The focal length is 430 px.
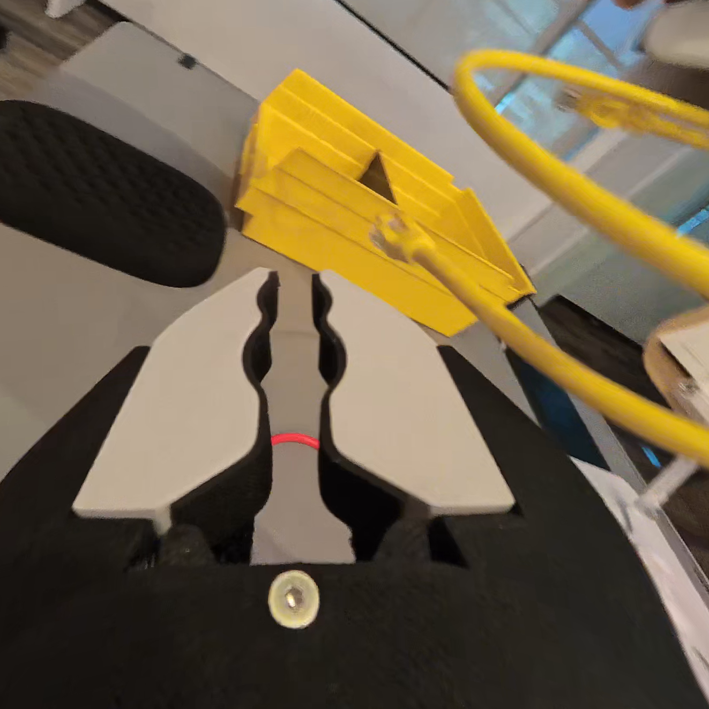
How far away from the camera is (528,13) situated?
8.108 ft

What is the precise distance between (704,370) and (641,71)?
0.283 meters

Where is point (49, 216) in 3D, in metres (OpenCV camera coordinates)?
(-0.185, -0.083, 0.230)

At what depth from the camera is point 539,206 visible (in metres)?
3.439

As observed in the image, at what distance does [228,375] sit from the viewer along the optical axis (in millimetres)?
87

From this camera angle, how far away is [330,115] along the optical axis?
0.479m

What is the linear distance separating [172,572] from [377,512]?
0.032m

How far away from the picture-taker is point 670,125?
0.187 m

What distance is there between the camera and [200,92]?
488mm

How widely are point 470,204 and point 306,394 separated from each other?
1.264 feet

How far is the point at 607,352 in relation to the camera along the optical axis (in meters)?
4.093

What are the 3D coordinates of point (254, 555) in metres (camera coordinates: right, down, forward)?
(-0.052, 0.098, 0.225)

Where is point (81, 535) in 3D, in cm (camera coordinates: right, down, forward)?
(-3.9, 2.5, 6.0)

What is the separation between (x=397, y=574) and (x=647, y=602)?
0.031 m

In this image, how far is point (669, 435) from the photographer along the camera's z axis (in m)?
0.105

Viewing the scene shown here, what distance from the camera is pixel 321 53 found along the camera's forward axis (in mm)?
2363
